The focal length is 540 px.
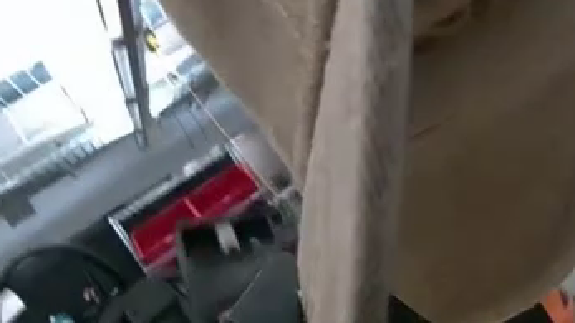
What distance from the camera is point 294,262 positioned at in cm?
9.8

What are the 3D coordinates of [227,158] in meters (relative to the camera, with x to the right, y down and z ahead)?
(-0.567, -0.027, 5.033)

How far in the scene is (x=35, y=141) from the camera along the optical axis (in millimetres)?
4302

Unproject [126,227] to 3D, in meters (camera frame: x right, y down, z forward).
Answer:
(-1.408, 0.580, 4.595)

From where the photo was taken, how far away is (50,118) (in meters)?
4.278

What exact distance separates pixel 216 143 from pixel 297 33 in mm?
5021

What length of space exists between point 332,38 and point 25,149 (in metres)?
4.725

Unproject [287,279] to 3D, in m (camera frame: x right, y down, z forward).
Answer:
(0.000, 0.020, 0.090)

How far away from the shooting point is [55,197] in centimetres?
455.7

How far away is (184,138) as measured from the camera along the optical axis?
5.018m

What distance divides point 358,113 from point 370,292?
0.89 inches

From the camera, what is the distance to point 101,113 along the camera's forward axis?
15.306 ft

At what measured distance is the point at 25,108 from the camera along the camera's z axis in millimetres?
4076

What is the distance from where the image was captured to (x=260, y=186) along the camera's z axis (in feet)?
16.372

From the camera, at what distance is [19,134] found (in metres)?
4.200

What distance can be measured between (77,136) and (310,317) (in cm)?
475.8

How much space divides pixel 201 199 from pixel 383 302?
4814mm
